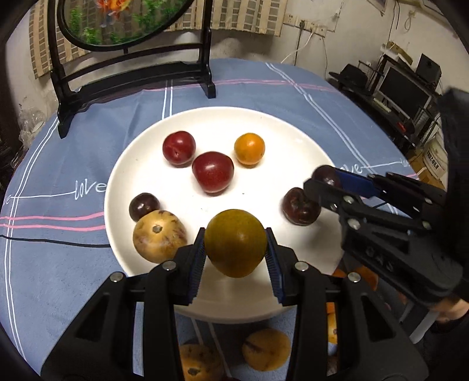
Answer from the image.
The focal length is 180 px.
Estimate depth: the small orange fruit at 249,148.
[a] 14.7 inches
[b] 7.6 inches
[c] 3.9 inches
b
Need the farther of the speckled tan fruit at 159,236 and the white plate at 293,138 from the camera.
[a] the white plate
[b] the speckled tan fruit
a
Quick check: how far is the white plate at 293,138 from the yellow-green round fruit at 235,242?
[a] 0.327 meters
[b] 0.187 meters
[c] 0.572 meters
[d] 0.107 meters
b
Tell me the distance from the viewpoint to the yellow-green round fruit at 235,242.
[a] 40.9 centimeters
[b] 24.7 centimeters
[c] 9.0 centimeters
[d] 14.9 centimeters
c
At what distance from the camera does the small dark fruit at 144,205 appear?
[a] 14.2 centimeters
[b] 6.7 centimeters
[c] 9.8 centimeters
a
